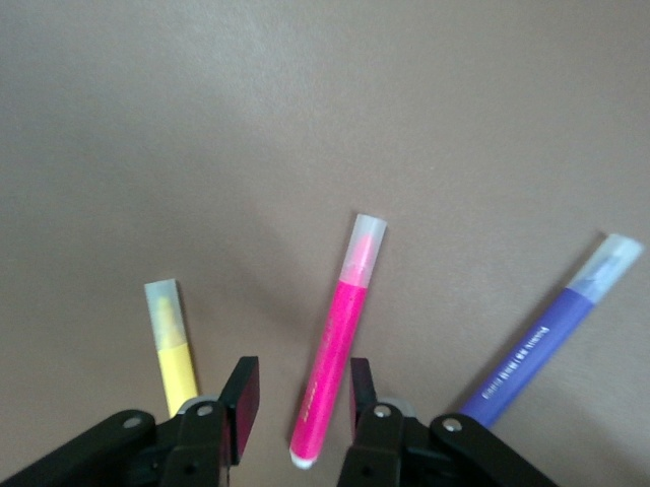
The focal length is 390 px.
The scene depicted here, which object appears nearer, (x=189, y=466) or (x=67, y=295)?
(x=189, y=466)

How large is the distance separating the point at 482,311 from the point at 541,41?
140 millimetres

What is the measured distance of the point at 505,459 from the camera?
0.10 m

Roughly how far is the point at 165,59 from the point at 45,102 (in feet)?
0.23

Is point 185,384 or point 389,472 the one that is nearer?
point 389,472

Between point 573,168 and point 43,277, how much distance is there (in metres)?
0.29

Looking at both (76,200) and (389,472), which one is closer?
(389,472)

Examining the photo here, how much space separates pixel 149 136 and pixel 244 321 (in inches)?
4.38

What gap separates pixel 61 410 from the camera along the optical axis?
21.7 cm

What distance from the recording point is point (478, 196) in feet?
0.66

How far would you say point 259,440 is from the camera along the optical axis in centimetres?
21.0

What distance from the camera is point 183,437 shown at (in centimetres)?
10.1

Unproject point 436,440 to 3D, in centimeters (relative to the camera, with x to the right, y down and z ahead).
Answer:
(3.0, 5.3, 10.7)

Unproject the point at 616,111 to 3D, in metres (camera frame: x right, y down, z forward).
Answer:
(0.144, -0.068, 0.194)

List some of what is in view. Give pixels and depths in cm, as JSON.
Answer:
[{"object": "yellow marker", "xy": [174, 346], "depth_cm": 20.3}, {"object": "pink marker", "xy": [335, 355], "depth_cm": 19.7}]

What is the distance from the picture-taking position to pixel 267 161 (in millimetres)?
206

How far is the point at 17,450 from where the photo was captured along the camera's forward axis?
0.22 metres

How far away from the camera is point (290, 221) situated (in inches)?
8.12
